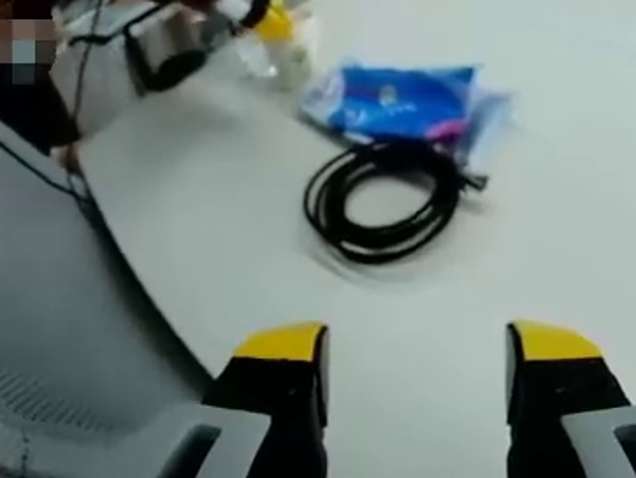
<question>Which would the camera see as farther away: pixel 522,262 or the cup at 289,64?</question>
<answer>cup at 289,64</answer>
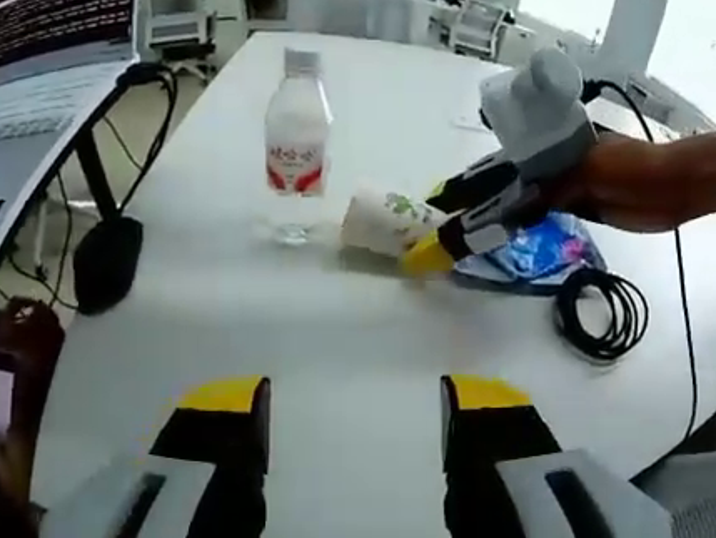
<question>Which would the camera see as farther away: the black mouse at 109,261 or the blue packet at 536,248?</question>
<answer>blue packet</answer>
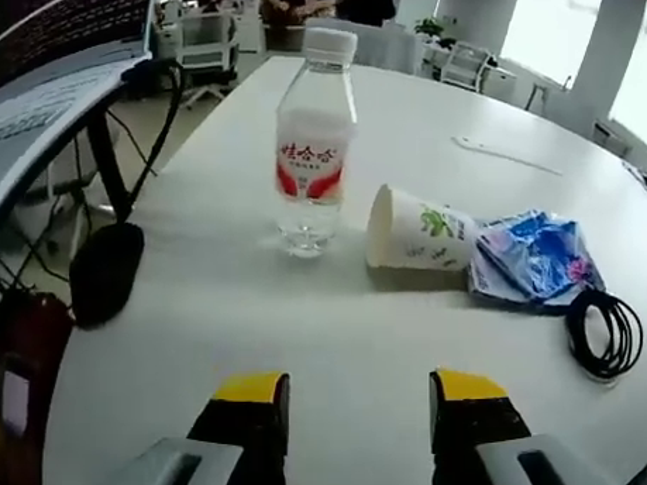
<question>Which would the camera see as farther away: the thin white strip at 506,155 or pixel 333,186?</question>
<answer>thin white strip at 506,155</answer>
